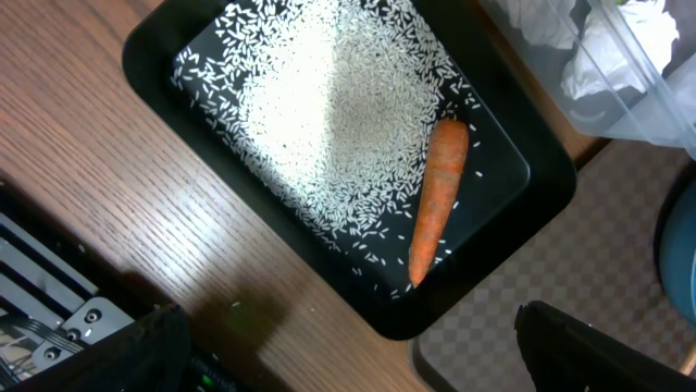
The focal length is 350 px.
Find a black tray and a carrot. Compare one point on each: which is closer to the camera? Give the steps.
Black tray: at (516, 200), depth ≈ 29.1 cm
Carrot: at (448, 148), depth ≈ 24.8 cm
Comparison: 24.8 < 29.1
Closer: carrot
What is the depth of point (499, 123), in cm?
27.6
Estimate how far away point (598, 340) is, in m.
0.07
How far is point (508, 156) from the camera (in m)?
0.28
